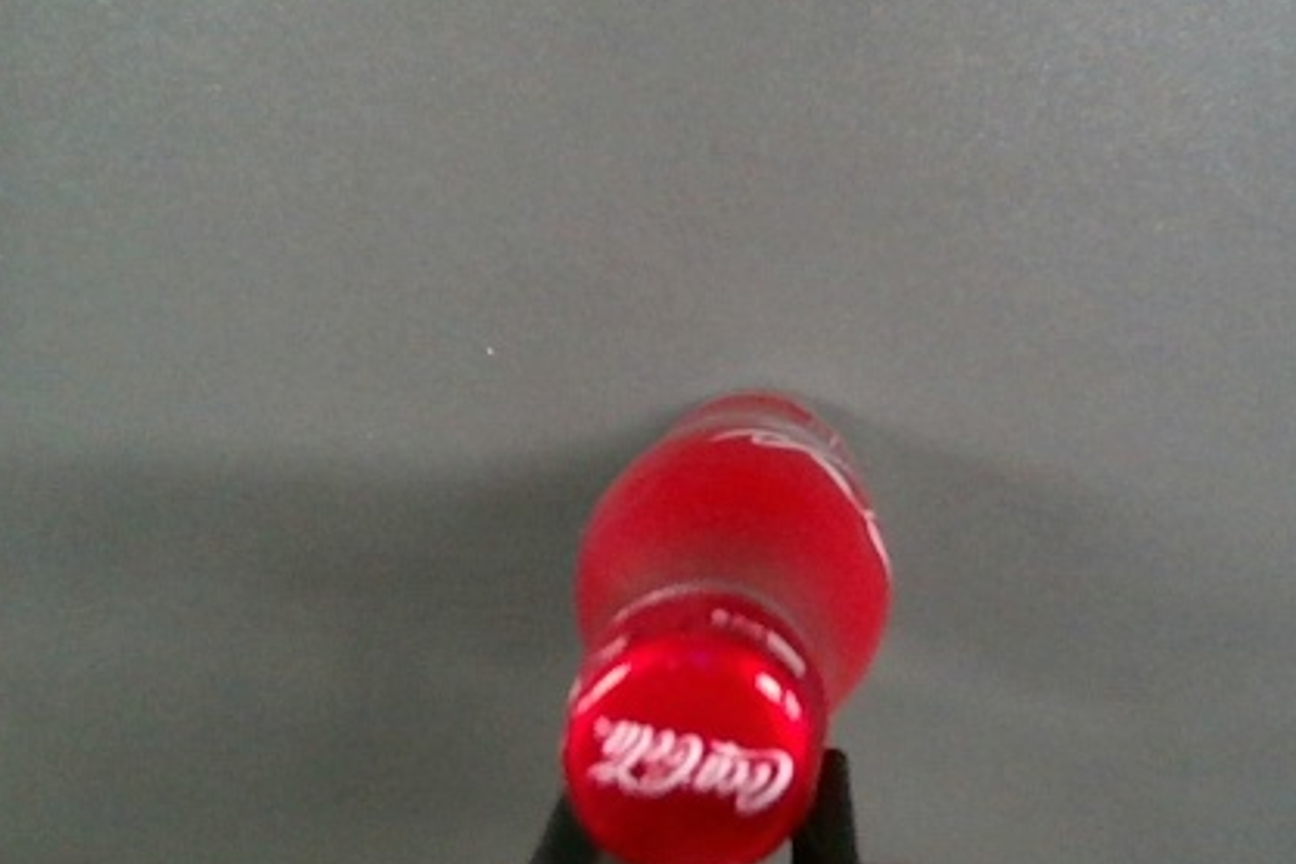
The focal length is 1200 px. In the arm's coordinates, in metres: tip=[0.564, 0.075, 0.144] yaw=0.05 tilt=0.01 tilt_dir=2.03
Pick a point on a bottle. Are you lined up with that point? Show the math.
Bottle: pixel (716, 722)
Going straight down, the gripper lands at: (738, 541)
Offset right in the picture ≈ 0.005 m
Offset up in the picture ≈ 0.024 m, after correcting for the viewing angle (in raw pixels, the point is below the landing spot)
Picture right, in the arm's axes = (cos(yaw), sin(yaw)) = (cos(0.05), sin(0.05)) = (0.999, 0.050)
Picture up, in the arm's axes = (-sin(yaw), cos(yaw)) = (-0.050, 0.999)
Move = offset right * picture right + offset up * picture up = 0.005 * (0.999, 0.050) + 0.024 * (-0.050, 0.999) = (0.004, 0.024) m
New position = tip + move = (0.564, 0.075) + (0.004, 0.024) = (0.568, 0.099) m
Length of the move = sqrt(0.004^2 + 0.024^2) = 0.024 m
Lined up (within 0.02 m)? 0.024 >= 0.02, so no
